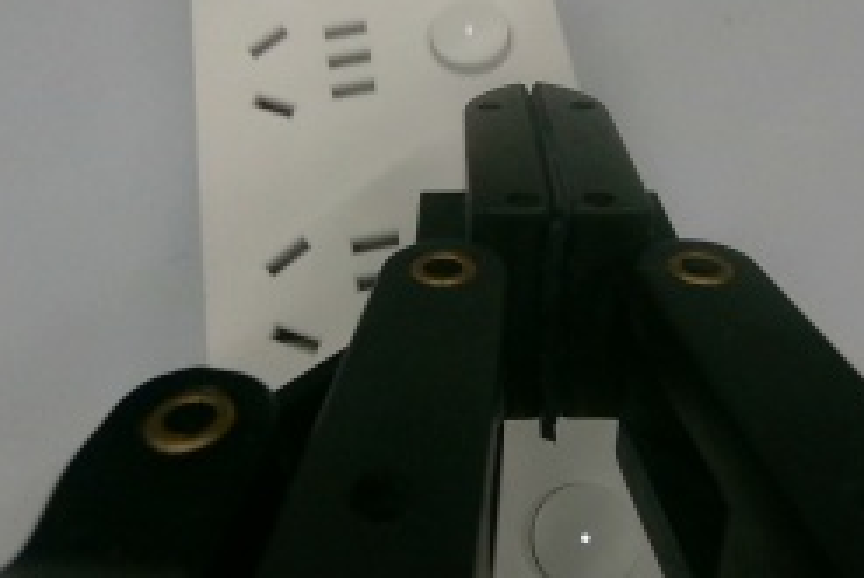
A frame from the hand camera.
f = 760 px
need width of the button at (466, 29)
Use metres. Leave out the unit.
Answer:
0.014
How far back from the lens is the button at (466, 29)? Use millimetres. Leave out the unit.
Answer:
136
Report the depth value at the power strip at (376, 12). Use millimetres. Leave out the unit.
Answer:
140
